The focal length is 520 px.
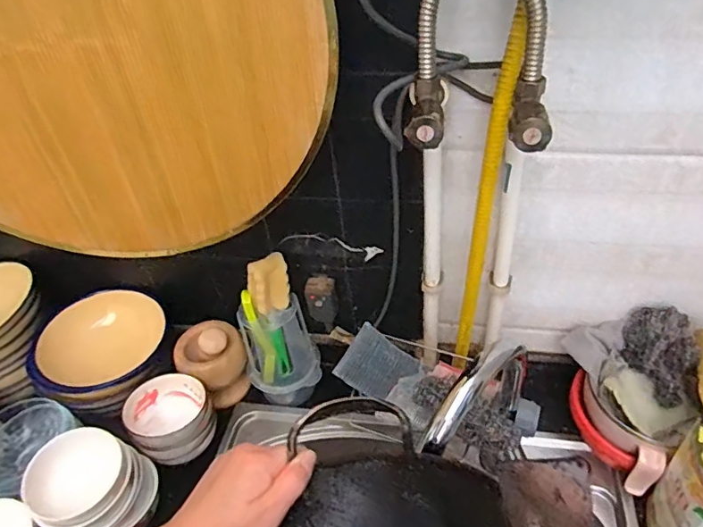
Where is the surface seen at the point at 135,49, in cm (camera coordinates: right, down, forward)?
(-19.3, -19.1, 47.0)

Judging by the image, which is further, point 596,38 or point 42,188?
point 42,188

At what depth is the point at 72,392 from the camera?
0.746 meters

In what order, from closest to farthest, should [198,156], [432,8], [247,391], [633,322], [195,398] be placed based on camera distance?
[432,8] → [198,156] → [633,322] → [195,398] → [247,391]

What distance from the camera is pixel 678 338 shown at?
0.641 metres

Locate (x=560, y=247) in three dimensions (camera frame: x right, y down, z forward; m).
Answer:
(0.273, -0.021, 0.665)

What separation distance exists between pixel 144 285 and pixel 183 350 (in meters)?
0.143

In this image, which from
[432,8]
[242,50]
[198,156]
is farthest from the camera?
[198,156]

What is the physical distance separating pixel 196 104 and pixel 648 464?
0.651 meters

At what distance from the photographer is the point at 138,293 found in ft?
2.824

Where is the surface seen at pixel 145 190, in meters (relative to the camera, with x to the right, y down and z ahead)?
(-0.223, -0.079, 0.569)

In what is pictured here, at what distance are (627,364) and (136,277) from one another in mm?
755

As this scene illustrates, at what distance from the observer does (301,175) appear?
547mm

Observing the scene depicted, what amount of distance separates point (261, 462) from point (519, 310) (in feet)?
1.602

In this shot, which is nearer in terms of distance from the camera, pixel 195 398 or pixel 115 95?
pixel 115 95

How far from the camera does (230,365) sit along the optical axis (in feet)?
2.608

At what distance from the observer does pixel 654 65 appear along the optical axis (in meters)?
0.495

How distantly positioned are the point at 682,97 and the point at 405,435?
43.4 cm

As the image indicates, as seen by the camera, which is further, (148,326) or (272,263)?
(148,326)

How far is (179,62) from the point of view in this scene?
475 millimetres

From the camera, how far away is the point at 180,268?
0.873 metres

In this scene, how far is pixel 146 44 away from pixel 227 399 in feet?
1.850

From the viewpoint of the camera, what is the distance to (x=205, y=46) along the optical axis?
46.5 centimetres
